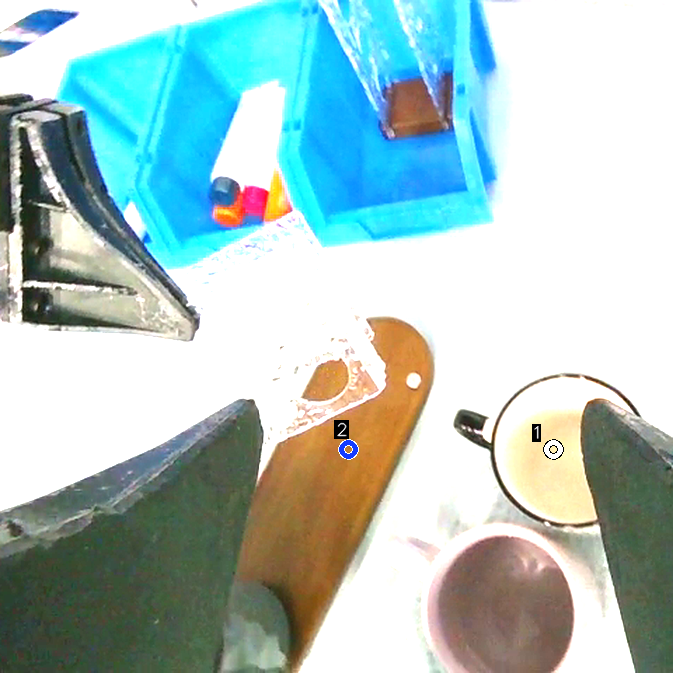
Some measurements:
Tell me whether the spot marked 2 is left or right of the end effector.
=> left
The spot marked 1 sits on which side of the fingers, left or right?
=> right
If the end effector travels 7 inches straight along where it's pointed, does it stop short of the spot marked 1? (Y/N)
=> N
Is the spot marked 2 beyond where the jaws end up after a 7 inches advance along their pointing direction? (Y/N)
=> N
